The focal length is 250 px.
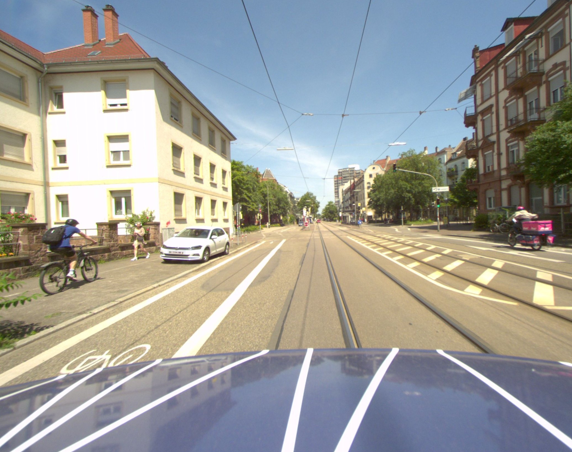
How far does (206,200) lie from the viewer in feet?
66.7

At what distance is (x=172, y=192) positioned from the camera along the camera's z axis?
51.6 feet

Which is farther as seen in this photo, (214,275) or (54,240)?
(214,275)

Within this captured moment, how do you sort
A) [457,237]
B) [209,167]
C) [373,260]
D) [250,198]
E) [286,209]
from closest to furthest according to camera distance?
[373,260]
[457,237]
[209,167]
[250,198]
[286,209]

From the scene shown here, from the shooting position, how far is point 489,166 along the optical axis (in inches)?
927

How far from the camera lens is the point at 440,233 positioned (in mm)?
20403

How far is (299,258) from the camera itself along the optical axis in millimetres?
11035

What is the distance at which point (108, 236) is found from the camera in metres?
11.1

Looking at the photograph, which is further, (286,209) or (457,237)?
(286,209)

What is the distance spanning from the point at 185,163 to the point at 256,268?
37.1 feet

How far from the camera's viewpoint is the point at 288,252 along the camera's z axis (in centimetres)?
1353

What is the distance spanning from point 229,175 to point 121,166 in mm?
11673

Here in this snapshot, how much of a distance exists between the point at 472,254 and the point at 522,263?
2195 mm

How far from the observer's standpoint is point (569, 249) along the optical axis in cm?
872

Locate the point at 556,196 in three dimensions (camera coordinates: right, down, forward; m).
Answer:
(20.01, -2.14, 16.67)

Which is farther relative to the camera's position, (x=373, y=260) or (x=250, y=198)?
(x=250, y=198)

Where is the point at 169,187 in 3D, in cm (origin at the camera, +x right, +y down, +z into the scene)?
(-671, -226, 1553)

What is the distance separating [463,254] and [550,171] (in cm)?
620

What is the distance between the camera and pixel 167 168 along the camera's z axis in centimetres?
1529

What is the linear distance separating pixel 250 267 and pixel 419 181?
4215 cm

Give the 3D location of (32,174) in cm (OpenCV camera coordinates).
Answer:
(-1295, -268, 1438)

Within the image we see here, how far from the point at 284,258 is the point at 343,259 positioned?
2.80m

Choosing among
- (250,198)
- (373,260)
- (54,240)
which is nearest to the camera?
(54,240)
